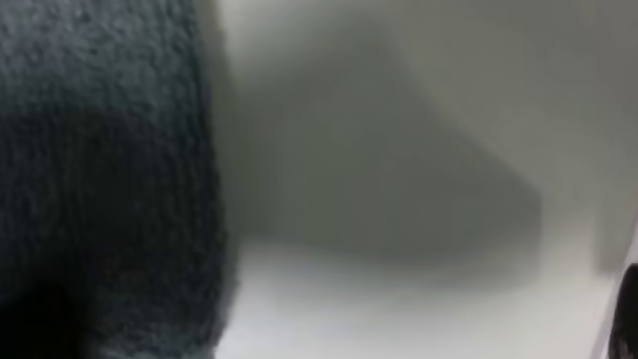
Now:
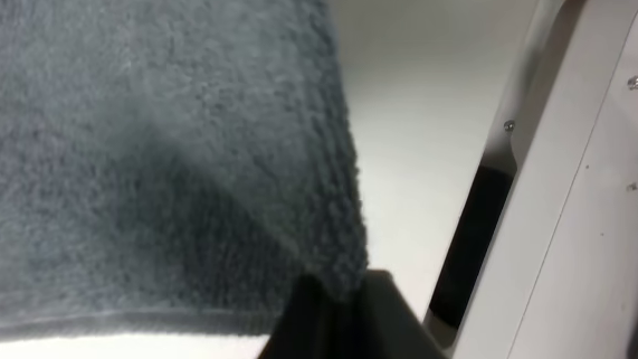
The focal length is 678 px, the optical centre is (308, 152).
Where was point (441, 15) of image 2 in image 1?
out of view
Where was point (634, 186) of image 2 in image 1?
out of view
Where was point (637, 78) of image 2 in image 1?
out of view
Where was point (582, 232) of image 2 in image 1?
out of view
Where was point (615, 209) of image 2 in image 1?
out of view
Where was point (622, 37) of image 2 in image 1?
out of view
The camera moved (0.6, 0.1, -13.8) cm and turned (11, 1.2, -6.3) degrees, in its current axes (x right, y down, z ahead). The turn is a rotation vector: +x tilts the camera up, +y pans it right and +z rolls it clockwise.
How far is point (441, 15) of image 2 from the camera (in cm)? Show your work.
Same point in image 1: out of view, so can't triangulate
Depth ≈ 25.9 cm
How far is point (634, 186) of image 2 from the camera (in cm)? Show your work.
Same point in image 1: out of view, so can't triangulate
Depth ≈ 46.0 cm
